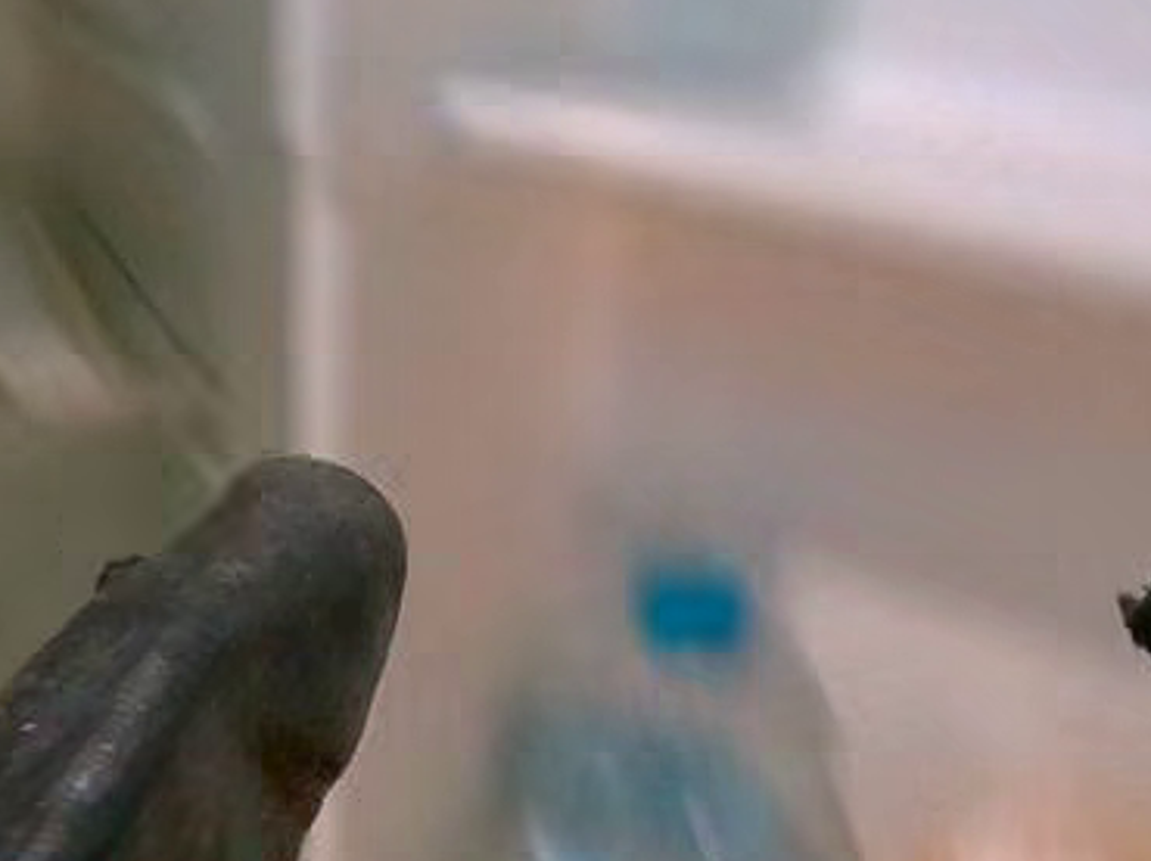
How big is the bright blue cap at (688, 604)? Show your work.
Actual size ≈ 2.7 cm
Edge pixels: (633, 604), (751, 604)
Apparent size = 751 - 633 = 118 px
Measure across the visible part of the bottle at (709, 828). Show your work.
Actual size ≈ 7.7 cm
Edge pixels: (519, 841), (845, 820)
Apparent size = sqrt((845 - 519)^2 + (841 - 820)^2) = 327 px
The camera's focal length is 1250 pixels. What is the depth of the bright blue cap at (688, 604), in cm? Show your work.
Depth = focal length * actual size / apparent size = 1250 * 2.7 / 118 = 28.6 cm
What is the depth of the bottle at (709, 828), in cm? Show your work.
Depth = focal length * actual size / apparent size = 1250 * 7.7 / 327 = 29.4 cm
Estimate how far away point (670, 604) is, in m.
0.280
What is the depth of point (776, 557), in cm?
28.3
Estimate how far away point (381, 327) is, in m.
0.237
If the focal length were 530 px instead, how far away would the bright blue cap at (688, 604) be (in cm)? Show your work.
Depth = focal length * actual size / apparent size = 530 * 2.7 / 118 = 12.1 cm
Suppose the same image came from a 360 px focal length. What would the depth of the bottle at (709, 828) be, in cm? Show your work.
Depth = focal length * actual size / apparent size = 360 * 7.7 / 327 = 8.5 cm
